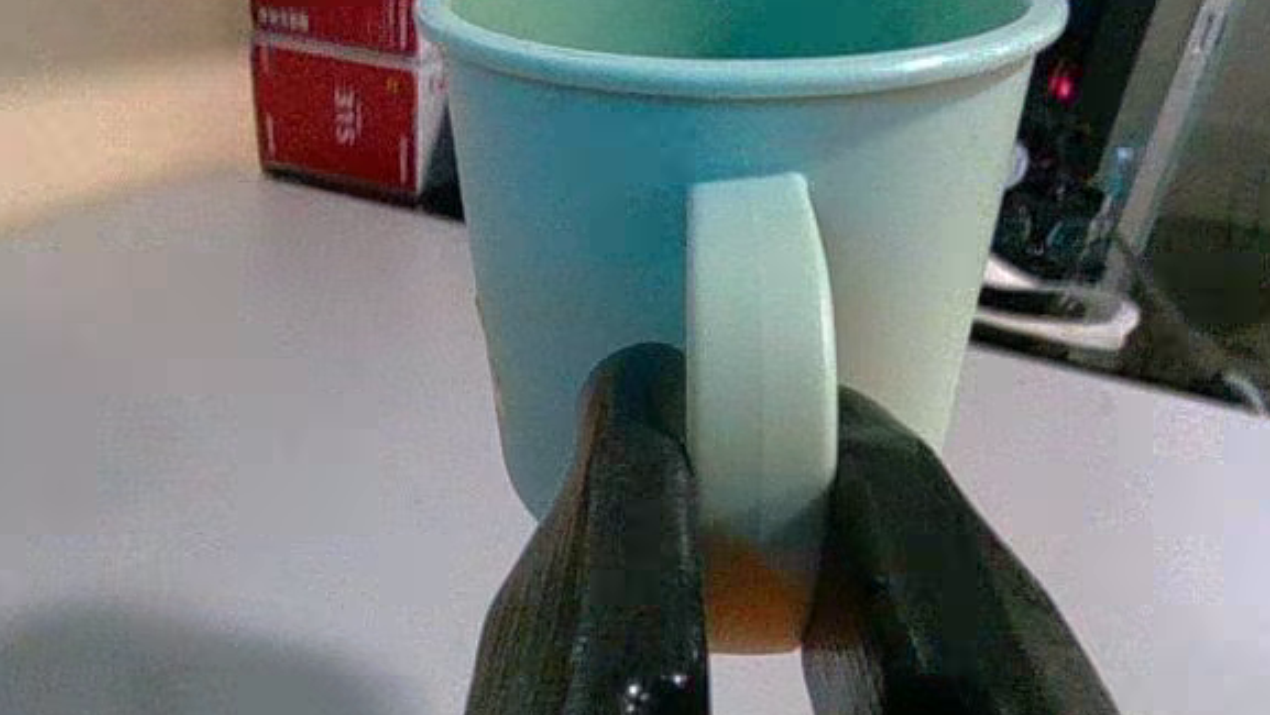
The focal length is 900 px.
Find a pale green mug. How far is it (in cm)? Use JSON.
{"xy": [701, 115], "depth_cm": 9.4}
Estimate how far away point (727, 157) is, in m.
0.096
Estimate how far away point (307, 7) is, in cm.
71.0
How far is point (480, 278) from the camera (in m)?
0.138
